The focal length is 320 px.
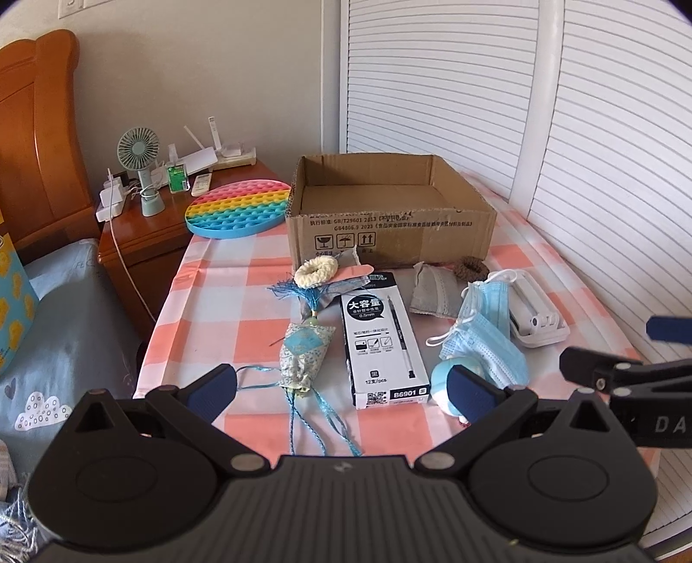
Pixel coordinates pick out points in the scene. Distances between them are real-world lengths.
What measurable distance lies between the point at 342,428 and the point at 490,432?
0.20m

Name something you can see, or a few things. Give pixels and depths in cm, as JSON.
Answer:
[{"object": "floral sachet", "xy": [303, 353], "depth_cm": 27.3}, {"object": "cream scrunchie", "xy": [316, 271], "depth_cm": 32.2}, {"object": "black pen box", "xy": [383, 342], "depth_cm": 28.6}, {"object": "open cardboard box", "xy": [392, 230], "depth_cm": 36.3}, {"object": "grey pouch", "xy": [434, 292], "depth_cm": 33.8}]

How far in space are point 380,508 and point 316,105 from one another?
1.20 metres

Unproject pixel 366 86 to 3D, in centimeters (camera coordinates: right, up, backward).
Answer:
(7.3, 64.2, -87.0)

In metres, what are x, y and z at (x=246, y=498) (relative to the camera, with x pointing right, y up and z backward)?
(-0.018, -0.038, -0.048)

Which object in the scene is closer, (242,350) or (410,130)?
(242,350)

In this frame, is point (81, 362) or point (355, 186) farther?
point (355, 186)

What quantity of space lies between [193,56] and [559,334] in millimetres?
1097

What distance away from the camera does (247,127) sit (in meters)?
0.94

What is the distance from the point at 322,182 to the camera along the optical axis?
0.57 meters

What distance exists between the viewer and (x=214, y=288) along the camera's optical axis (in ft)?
1.22

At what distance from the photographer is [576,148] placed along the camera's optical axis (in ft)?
1.31

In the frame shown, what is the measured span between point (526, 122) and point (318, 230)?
44.5cm

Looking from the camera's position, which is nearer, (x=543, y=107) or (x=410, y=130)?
(x=543, y=107)

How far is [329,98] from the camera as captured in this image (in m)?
1.00

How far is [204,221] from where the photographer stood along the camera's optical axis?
47.7 cm

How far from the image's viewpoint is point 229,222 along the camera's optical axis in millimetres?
478

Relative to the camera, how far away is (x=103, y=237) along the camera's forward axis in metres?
0.59
